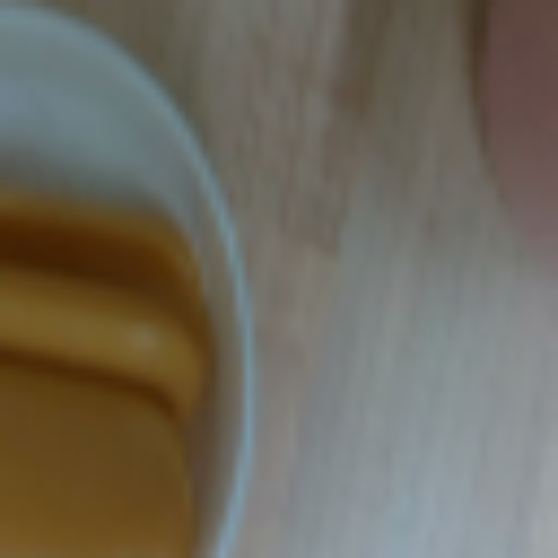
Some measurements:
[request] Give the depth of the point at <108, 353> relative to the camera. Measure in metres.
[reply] From where the picture was taken, the point at <108, 353> is about 0.252 metres away.
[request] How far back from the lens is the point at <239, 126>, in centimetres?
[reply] The range from the camera to the point at <239, 126> is 28.6 centimetres.
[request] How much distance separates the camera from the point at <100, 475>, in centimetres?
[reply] The camera is separated from the point at <100, 475> by 24.3 centimetres.
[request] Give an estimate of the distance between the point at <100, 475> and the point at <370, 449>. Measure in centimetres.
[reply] The point at <370, 449> lies at a distance from the point at <100, 475> of about 8.4 centimetres.
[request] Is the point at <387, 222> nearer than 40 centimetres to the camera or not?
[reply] yep
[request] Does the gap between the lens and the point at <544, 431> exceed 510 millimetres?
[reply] nope
